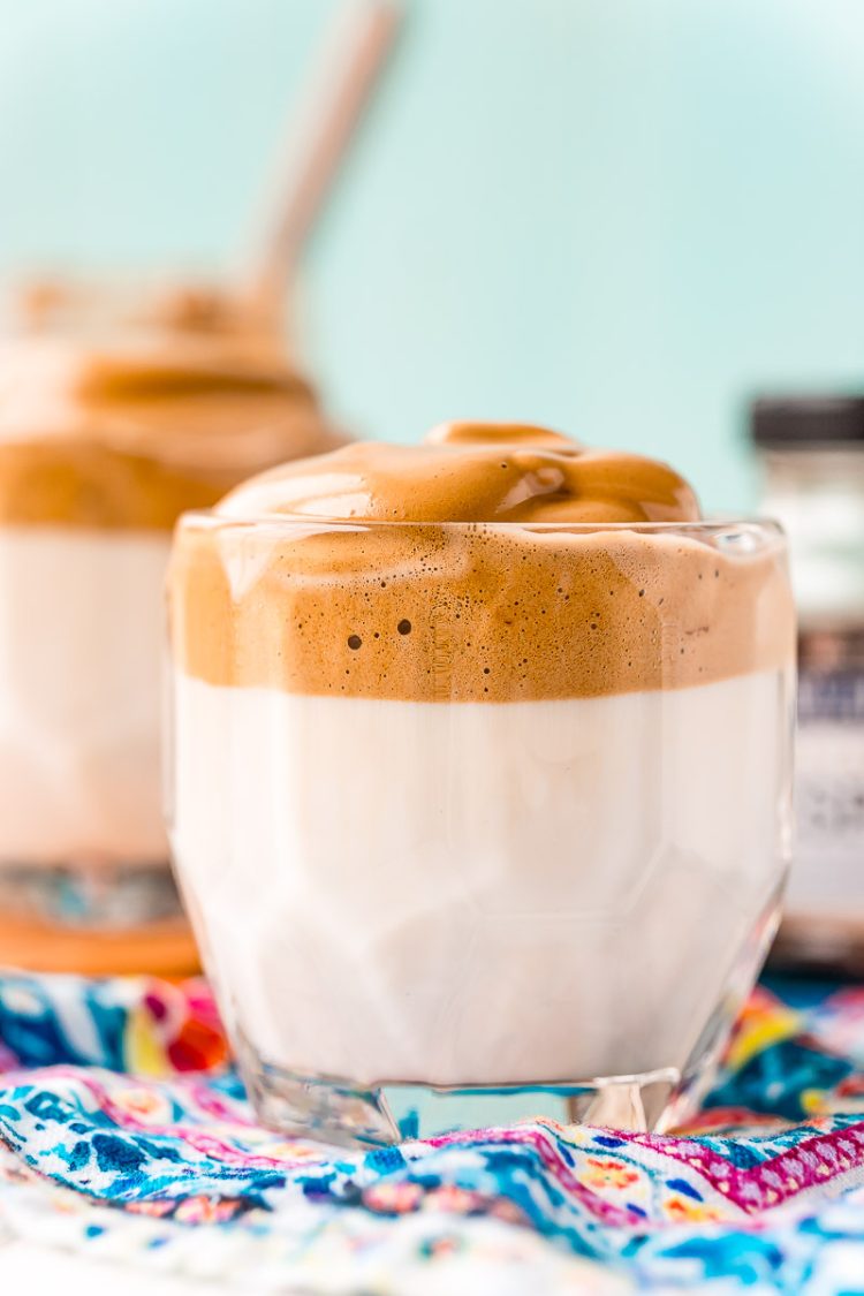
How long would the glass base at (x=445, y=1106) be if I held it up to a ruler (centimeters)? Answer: 5.8 cm.
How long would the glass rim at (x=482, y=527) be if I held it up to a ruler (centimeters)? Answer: 8.1 cm.
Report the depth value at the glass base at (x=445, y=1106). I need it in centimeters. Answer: 34.7 cm.
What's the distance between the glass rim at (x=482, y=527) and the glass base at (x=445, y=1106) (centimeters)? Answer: 7.9 cm.
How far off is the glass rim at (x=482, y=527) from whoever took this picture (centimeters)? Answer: 33.3 cm.
